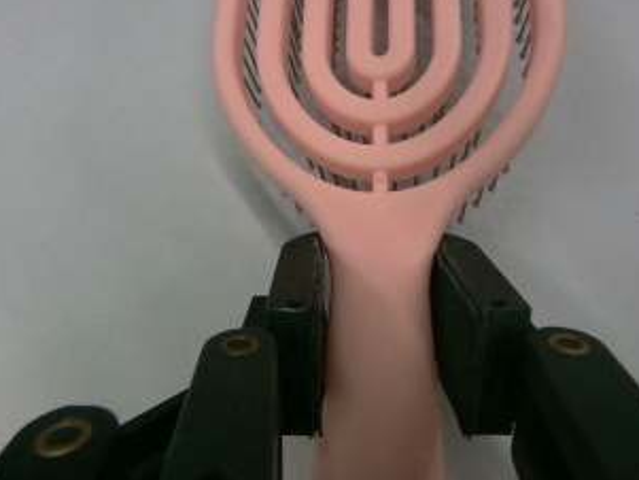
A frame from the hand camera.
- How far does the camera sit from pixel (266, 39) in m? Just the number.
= 0.089
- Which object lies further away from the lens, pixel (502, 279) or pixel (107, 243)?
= pixel (107, 243)
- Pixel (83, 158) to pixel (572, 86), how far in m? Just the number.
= 0.138
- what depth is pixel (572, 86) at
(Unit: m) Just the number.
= 0.127
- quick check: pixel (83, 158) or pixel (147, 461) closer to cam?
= pixel (147, 461)
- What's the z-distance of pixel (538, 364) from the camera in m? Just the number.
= 0.061
